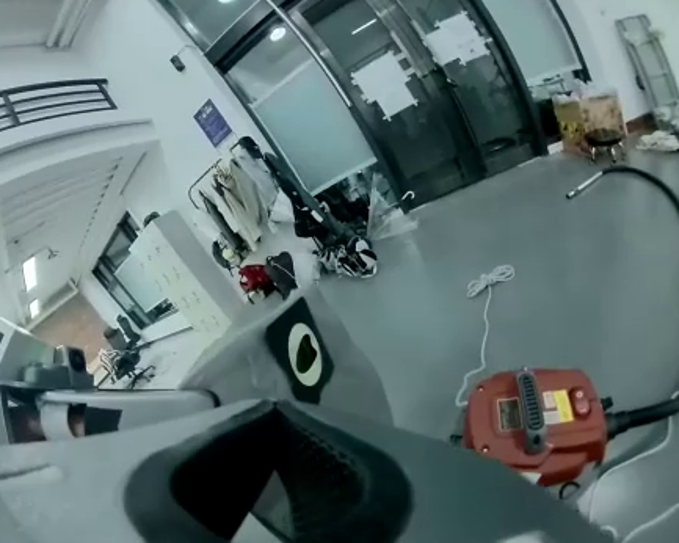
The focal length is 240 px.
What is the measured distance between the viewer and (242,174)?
1931 millimetres

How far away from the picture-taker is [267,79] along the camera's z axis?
2.157 metres

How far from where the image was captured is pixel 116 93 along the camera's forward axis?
180.7 centimetres

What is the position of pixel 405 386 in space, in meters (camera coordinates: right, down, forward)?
(0.299, 0.486, 0.975)

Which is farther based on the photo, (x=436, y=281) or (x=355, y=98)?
(x=355, y=98)

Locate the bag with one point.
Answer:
(298, 347)

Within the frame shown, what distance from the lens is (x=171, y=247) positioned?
2404 millimetres

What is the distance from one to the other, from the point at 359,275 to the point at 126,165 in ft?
10.973

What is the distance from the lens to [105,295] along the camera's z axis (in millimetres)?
4218

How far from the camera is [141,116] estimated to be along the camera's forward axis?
6.421 feet

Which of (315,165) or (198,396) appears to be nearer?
(198,396)

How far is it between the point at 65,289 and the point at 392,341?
7.581 metres

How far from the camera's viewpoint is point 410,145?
2.356 metres

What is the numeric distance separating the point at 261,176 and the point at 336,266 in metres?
1.086

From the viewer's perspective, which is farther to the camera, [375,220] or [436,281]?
[375,220]

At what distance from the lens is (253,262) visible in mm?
2552

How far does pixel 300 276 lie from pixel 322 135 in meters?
1.546

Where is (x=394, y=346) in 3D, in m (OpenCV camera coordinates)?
(0.289, 0.376, 1.207)
